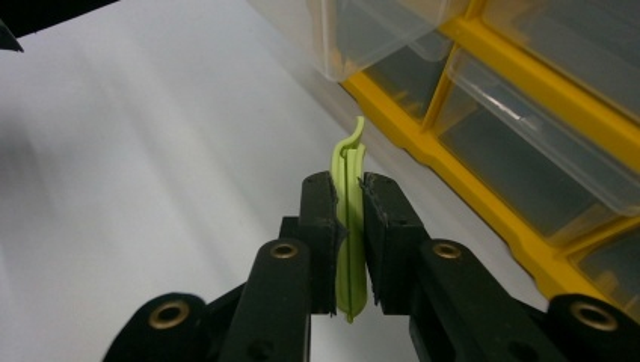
The thin lime-green plastic clip at 350,227 sits 88 millimetres from the camera.
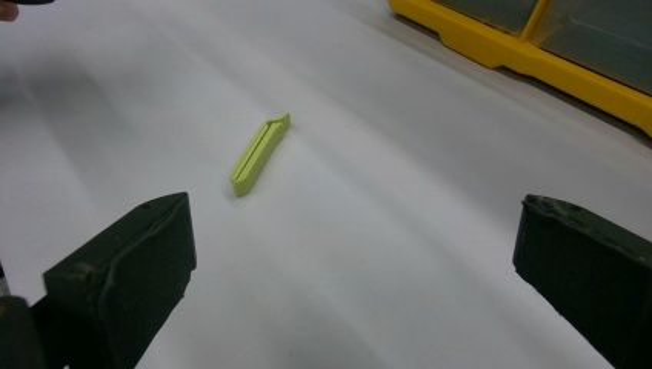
The clip at 259,151 sits 197 millimetres from the camera.
